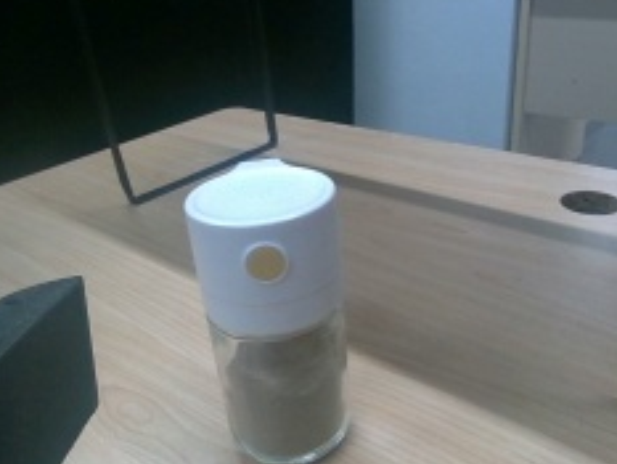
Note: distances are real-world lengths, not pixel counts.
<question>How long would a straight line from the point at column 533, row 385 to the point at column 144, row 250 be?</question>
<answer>It's about 40.4 centimeters.</answer>
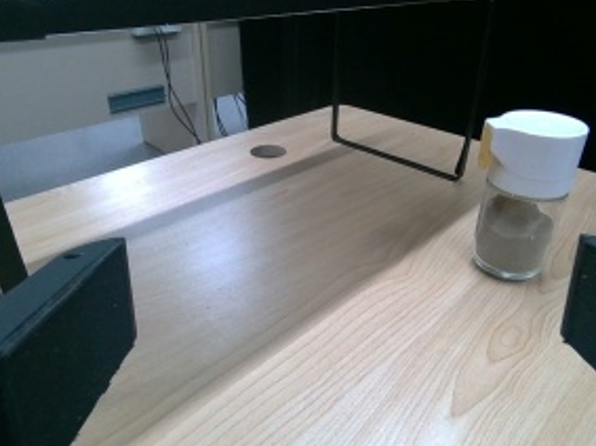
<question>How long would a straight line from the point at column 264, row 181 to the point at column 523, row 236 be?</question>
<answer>It's about 36.1 centimeters.</answer>
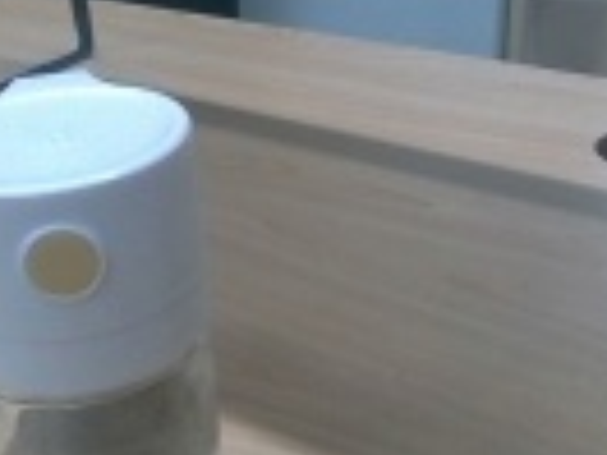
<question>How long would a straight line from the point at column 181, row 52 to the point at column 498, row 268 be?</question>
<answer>It's about 42.6 centimeters.</answer>
